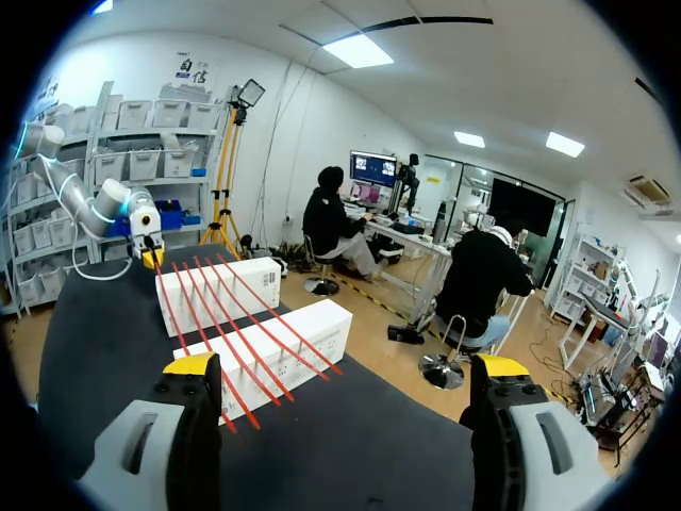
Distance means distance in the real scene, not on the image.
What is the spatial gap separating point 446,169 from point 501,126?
9.026ft

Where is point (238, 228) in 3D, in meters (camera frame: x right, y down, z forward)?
(-1.322, -0.395, 2.526)

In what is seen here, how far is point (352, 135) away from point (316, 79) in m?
1.214

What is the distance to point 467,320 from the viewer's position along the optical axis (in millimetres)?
1061

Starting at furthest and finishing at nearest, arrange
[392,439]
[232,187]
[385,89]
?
[385,89] > [232,187] > [392,439]

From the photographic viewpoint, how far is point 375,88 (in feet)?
8.907

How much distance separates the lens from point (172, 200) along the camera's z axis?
1654mm

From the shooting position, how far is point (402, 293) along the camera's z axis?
255.3 cm

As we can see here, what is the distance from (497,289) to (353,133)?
336.5cm

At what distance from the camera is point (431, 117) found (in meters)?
3.295

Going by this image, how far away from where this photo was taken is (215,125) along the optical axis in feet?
4.840

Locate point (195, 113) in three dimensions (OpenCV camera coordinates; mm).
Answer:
(-1236, -1203, 1225)

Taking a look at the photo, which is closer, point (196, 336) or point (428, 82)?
point (196, 336)

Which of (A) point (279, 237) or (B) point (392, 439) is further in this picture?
(A) point (279, 237)

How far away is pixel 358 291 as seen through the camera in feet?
7.874

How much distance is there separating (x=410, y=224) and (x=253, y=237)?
1949mm

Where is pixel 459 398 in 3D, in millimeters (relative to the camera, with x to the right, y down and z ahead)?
(767, 939, 1174)

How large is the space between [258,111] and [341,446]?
9.512ft

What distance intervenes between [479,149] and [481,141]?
74.0 centimetres

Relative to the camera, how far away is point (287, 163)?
2.708m

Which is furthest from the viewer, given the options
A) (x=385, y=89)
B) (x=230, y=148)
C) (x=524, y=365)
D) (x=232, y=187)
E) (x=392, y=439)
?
(x=385, y=89)

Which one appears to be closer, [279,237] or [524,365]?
[524,365]

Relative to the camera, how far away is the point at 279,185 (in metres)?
2.753
